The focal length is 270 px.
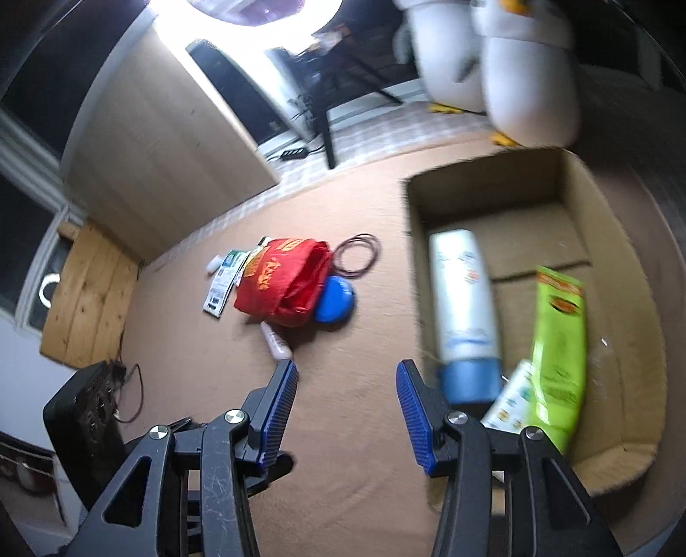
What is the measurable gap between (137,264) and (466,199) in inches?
36.42

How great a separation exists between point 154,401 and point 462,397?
0.518 m

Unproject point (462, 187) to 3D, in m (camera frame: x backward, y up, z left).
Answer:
(-0.220, 0.086, -0.109)

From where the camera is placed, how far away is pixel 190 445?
61mm

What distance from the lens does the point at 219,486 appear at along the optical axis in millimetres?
44

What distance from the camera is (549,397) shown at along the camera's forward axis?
10.9 cm

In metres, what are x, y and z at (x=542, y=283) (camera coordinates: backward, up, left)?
(-0.168, -0.001, -0.157)

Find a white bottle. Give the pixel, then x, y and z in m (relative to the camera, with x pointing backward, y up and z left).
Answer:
(463,300), at (-0.181, -0.015, -0.088)

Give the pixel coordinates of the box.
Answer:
[612,240]

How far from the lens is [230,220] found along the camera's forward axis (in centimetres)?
48.4

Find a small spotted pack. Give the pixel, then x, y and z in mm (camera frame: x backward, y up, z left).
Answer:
[515,406], at (-129, -79, -110)

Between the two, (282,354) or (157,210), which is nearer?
(282,354)

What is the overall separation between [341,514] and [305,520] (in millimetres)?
44

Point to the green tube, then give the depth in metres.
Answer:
[558,352], 0.128 metres

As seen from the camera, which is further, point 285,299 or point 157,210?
point 157,210

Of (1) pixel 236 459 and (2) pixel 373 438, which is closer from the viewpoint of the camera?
(1) pixel 236 459

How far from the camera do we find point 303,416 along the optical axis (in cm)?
23.6

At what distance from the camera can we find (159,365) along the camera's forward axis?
1.339ft

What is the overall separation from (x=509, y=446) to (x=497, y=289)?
16.7cm

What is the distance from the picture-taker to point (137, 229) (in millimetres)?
556

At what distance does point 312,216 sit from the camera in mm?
358
